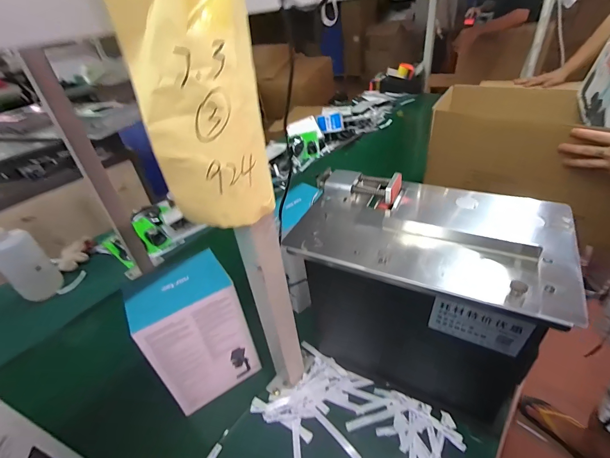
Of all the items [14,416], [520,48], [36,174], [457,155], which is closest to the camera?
[14,416]

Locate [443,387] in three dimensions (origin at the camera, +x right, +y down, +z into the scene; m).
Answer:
(0.232, 0.265, 0.530)

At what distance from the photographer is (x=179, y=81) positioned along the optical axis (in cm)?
26.1

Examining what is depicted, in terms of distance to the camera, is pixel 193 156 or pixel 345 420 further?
pixel 345 420

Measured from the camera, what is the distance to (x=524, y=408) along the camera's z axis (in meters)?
1.186

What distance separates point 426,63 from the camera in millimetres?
2025

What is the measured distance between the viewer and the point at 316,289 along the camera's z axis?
25.80 inches

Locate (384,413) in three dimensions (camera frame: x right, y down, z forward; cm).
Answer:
(13.1, 30.3, 52.1)

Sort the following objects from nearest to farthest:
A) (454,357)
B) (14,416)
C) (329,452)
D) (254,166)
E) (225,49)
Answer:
(225,49), (254,166), (14,416), (329,452), (454,357)

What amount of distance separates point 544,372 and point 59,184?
246.7 cm

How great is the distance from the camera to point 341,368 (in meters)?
0.586

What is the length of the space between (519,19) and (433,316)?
243.7 centimetres

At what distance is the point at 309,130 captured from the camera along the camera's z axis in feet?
4.870

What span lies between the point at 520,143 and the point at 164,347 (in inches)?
35.20

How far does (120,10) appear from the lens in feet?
0.734

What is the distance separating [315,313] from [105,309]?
0.562 m

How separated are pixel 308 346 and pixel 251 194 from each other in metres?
0.394

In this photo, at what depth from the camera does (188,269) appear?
0.513 meters

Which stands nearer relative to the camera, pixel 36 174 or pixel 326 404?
pixel 326 404

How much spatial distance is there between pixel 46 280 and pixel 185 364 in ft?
1.951

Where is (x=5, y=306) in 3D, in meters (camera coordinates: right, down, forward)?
(-0.792, 0.205, 0.836)

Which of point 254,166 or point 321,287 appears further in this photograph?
point 321,287

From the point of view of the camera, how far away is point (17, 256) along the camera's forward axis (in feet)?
2.594
